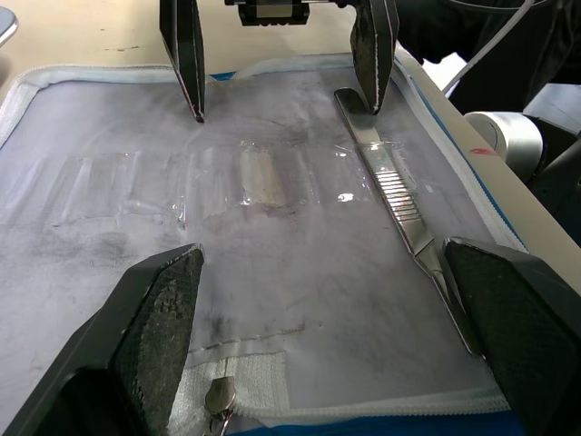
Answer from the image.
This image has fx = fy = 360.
3D dist point <63, 296> to point <310, 244> - 6.7 cm
point <321, 41> → point <456, 384> length - 18.6 cm
range to point <11, 402> - 7.5 cm
